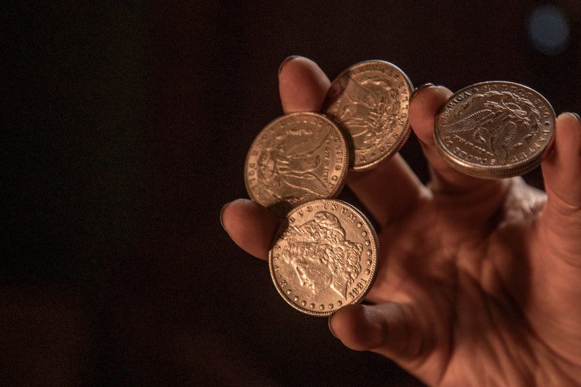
Need depth of the silver coin at (495,129) from the camera.
It's about 14.9 cm away.
Measure how far the spot at pixel (355,100) and the silver coin at (495,129) are from each other.
About 6.5 cm apart.
Which is the more distant of the spot at pixel (355,100) and the spot at pixel (321,280)?
The spot at pixel (355,100) sits farther back.
Work out how far the spot at pixel (290,171) is from the camera's viewpoint.
19.1 cm or so.
The spot at pixel (398,96) closer than 9 cm to the lens?
No
